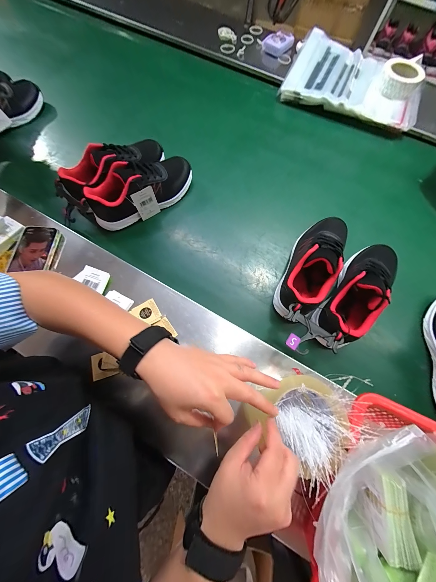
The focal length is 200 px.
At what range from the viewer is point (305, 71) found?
622 millimetres

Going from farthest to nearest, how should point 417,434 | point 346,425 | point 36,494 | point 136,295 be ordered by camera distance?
point 136,295, point 346,425, point 417,434, point 36,494

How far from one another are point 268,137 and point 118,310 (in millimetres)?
673

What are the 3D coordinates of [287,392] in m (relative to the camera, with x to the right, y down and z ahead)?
(0.089, 0.130, 0.260)

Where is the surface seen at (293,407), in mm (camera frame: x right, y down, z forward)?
(92, 143, 249)

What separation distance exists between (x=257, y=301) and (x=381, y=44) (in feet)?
6.183

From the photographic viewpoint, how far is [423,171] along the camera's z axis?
57.4 cm

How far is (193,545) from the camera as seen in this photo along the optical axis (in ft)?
0.645

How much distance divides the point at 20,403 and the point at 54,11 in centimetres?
155.0

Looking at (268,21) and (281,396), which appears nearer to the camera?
(281,396)

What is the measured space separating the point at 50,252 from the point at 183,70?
0.800 metres

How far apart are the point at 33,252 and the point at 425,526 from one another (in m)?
0.707

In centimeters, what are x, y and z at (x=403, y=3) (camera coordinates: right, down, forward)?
(98.1, -151.6, 106.8)

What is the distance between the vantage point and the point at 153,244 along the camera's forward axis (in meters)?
0.466

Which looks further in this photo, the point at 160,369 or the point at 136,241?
the point at 136,241

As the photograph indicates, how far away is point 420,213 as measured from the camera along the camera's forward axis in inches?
18.92

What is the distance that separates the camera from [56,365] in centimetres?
31.1

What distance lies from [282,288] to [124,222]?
1.262 ft

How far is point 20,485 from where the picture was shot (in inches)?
6.43

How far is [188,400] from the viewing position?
201 millimetres

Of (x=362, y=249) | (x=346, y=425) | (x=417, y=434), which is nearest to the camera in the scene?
(x=417, y=434)

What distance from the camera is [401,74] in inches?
23.02

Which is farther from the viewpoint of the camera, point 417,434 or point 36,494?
point 417,434
